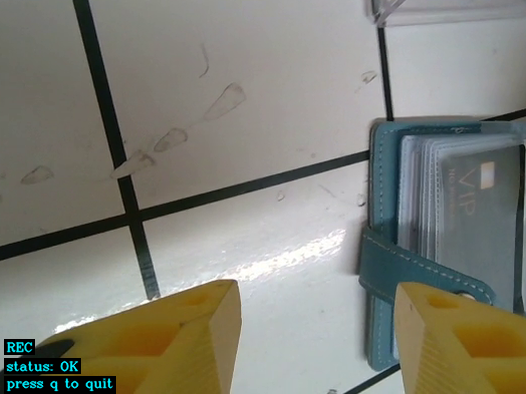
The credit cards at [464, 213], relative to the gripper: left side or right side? right
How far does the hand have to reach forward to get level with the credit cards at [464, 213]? 2.8 inches
